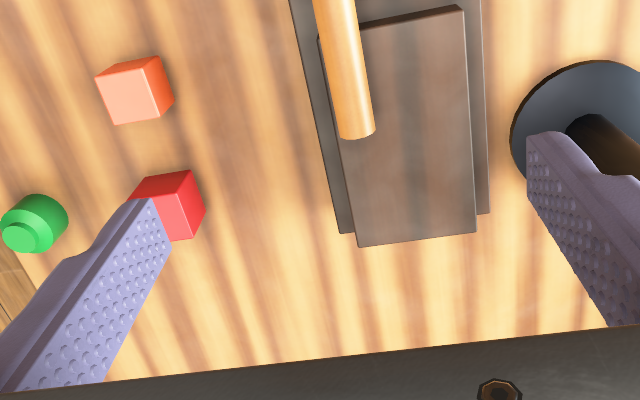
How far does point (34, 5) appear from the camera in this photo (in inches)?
14.67

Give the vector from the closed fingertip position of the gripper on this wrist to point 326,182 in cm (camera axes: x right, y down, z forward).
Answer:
(0.1, -1.4, 28.0)

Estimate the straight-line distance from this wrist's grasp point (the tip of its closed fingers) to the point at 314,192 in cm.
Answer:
28.6

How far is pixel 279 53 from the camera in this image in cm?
38.1

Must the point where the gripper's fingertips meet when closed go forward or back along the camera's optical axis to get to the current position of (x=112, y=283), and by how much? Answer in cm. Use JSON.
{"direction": "back", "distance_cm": 2.5}

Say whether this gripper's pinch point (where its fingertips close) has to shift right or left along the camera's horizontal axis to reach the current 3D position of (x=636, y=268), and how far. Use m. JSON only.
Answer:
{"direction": "right", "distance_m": 0.050}

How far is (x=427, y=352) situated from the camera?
0.208ft

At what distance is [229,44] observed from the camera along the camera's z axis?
1.245ft

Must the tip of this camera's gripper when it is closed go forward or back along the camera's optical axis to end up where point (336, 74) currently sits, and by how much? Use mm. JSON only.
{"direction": "forward", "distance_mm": 146}

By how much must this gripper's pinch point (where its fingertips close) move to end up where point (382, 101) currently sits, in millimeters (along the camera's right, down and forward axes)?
(36, -63, 175)

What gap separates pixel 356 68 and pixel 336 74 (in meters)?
0.012

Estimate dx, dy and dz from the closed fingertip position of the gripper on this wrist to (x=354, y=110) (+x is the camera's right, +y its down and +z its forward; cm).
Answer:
(1.6, -5.3, 15.5)

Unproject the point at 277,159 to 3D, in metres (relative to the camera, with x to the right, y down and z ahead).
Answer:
(-0.036, -0.034, 0.424)

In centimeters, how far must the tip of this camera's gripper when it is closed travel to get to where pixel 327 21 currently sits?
16.4

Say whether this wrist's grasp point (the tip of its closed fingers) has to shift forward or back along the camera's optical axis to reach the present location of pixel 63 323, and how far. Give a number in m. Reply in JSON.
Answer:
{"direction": "back", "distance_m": 0.045}

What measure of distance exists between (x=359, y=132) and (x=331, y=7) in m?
0.076

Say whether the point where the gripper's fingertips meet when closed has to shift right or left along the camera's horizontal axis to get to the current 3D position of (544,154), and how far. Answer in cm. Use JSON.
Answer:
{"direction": "right", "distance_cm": 5.2}

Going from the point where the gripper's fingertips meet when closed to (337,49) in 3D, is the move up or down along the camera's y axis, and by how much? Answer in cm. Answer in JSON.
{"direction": "up", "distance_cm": 8.5}

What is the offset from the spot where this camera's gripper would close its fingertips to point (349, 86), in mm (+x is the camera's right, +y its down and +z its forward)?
(13, -66, 148)

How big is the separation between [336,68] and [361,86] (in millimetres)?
19
